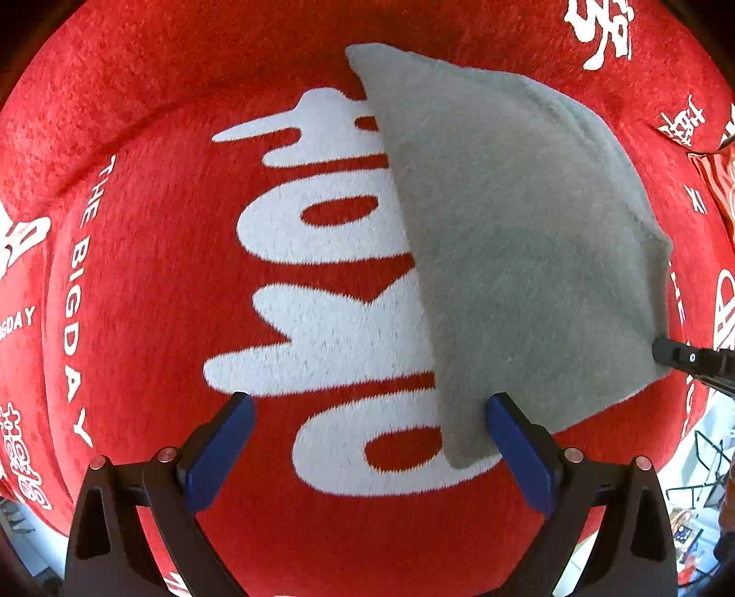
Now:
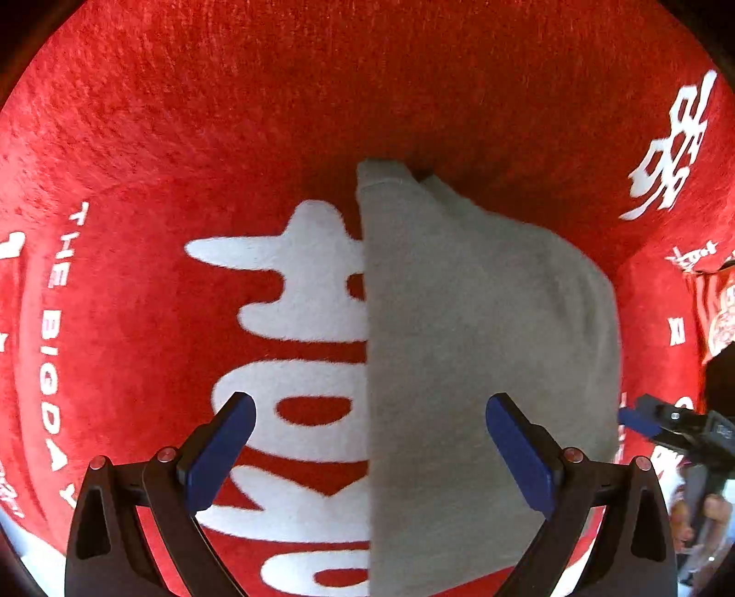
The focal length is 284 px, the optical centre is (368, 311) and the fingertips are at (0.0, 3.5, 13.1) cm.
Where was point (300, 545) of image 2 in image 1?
[341, 391]
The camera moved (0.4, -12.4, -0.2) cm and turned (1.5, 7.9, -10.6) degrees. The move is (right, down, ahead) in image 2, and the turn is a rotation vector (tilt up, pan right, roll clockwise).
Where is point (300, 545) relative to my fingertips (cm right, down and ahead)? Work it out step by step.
In image 1: (341, 391)
Lens distortion: too large to triangulate
Estimated depth ~ 14.2 cm
Right of the camera ~ -4.7 cm
Down from the camera ~ 16.2 cm
Offset = (right, down, depth) - fingertips = (-4.7, 16.2, 14.2) - (0.0, 3.5, 13.1) = (-4.7, 12.7, 1.1) cm
Between the fingers? no
